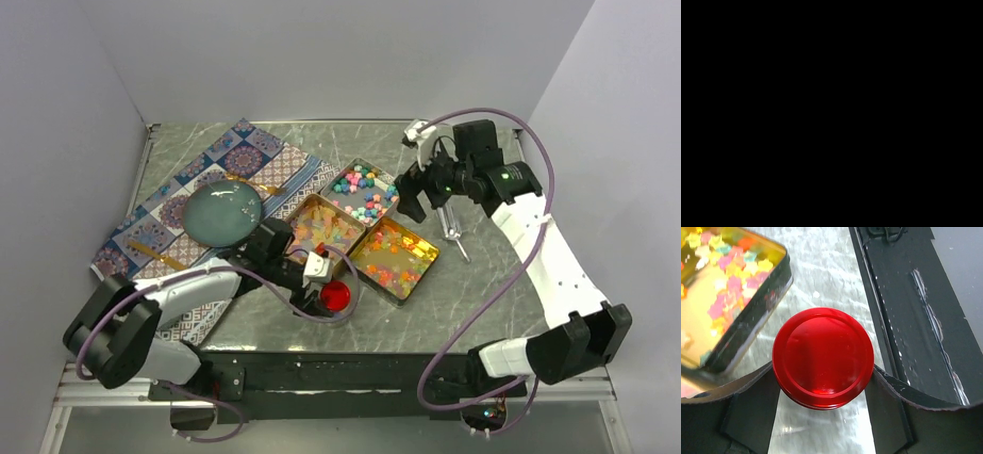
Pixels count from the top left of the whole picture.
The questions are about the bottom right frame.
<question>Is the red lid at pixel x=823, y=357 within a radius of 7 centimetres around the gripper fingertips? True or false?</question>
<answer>True.</answer>
